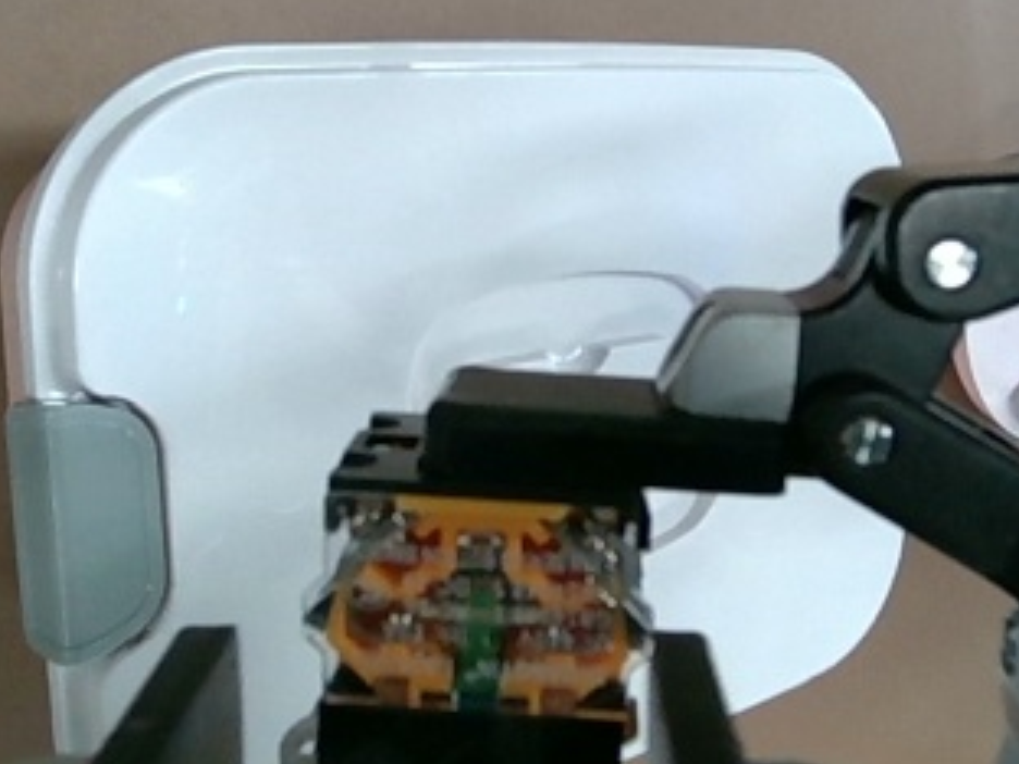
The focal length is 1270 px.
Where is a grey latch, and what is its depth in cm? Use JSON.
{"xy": [86, 458], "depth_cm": 31.0}
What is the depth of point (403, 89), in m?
0.36
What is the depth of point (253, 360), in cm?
33.6
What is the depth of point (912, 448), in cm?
16.5
